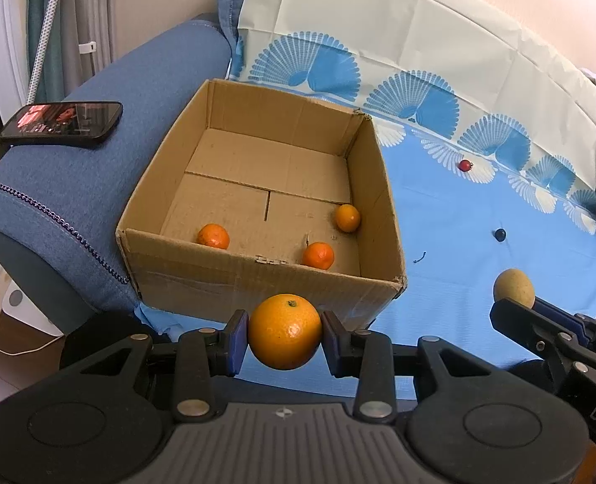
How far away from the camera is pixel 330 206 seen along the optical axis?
0.478 metres

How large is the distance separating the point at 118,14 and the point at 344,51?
76.8 centimetres

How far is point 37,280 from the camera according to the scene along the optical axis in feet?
0.773

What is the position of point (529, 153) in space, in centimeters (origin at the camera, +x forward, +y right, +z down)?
(74.9, 73.3, -27.8)

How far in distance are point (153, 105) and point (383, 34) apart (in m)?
0.564

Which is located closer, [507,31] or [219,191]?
[219,191]

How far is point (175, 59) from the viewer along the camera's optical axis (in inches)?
17.74

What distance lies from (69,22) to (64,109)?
1.747 ft

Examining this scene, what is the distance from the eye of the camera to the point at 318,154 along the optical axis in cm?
55.2

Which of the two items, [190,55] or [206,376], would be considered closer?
[206,376]

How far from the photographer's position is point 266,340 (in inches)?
4.76

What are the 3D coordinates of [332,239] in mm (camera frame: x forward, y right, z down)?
(439, 48, -3)

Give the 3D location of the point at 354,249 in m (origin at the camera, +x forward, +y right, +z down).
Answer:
(0.434, 0.080, 0.010)

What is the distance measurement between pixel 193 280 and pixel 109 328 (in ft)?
0.366

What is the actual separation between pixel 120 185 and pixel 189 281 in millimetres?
130

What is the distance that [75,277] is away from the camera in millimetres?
232

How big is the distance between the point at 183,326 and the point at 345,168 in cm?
37.9

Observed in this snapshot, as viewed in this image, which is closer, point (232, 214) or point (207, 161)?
point (232, 214)

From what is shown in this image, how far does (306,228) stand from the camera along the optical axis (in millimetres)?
442

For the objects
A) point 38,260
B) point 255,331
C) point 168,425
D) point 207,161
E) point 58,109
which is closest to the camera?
point 168,425

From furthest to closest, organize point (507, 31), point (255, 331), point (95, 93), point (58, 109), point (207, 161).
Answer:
point (507, 31) → point (207, 161) → point (95, 93) → point (58, 109) → point (255, 331)

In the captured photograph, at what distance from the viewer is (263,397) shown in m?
0.317

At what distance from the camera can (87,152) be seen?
0.868ft
